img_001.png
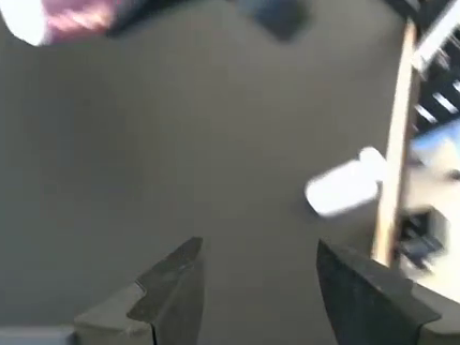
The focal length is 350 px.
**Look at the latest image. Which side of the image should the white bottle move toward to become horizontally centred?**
Left.

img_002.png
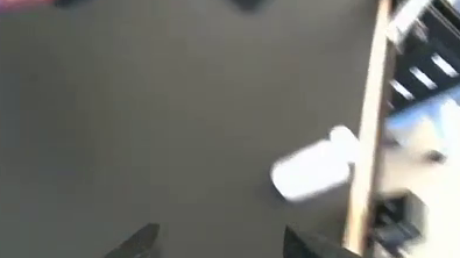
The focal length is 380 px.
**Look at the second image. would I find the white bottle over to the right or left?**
Right.

